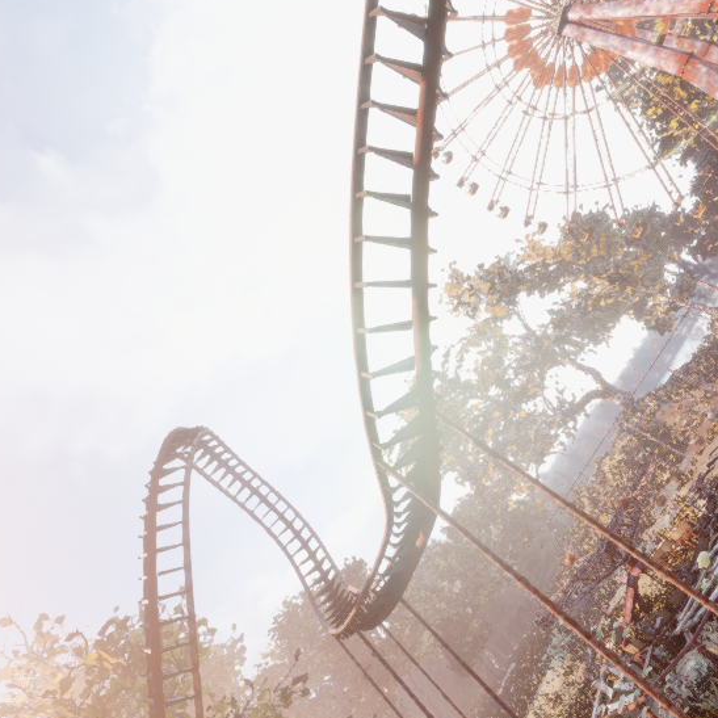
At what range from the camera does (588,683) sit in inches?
885

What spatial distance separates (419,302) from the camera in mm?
8828

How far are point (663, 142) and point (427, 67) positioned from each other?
53080mm

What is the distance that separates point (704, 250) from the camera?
61.5 meters

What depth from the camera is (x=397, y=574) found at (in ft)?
52.9

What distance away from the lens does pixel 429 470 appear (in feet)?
36.2

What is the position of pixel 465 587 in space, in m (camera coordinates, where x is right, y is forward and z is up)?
(18.58, 74.88, -39.42)

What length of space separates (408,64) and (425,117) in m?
1.14

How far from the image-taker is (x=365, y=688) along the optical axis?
6897 centimetres

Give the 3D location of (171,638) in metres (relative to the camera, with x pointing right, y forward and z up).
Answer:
(-9.50, 22.18, -14.13)

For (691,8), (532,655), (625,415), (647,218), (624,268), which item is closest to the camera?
(691,8)

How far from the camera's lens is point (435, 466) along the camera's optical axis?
10838 mm

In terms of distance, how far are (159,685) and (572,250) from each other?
261 ft

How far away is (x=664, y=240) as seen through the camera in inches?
2674

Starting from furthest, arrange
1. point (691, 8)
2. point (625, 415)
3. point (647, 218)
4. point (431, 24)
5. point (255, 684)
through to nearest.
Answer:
point (255, 684)
point (647, 218)
point (625, 415)
point (691, 8)
point (431, 24)

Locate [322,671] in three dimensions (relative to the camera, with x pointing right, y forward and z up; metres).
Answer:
(-6.79, 82.35, -58.60)

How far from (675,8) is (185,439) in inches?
1885

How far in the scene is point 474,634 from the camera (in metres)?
55.0

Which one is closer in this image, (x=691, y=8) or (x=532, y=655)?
(x=691, y=8)

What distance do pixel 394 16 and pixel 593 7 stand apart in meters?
41.3

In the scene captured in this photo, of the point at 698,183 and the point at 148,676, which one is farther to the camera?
the point at 698,183

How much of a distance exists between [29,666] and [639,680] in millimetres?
27590
